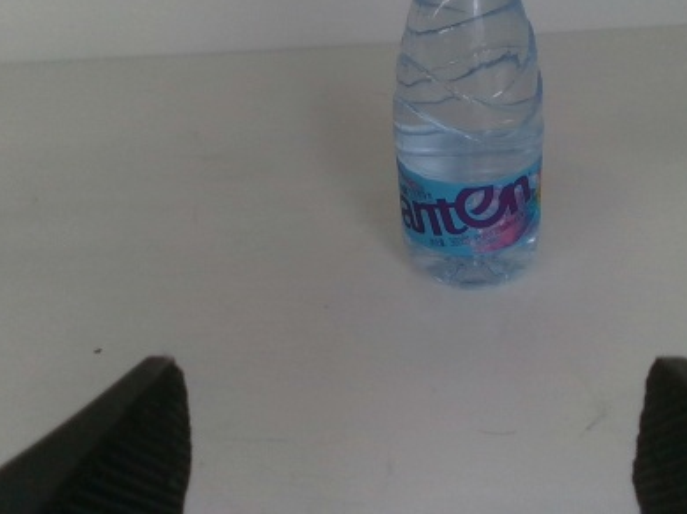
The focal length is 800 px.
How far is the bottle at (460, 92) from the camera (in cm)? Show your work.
Physical size ≈ 5.9 cm
Edge pixels: (395, 92), (541, 92)
Size in pixels = 541 − 395 = 146 px
Distance = focal length × physical size ÷ size in pixels = 800 × 5.9 ÷ 146 = 32.3 cm
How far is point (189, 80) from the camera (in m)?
0.601
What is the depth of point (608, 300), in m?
0.358
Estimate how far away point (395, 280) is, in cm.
38.2
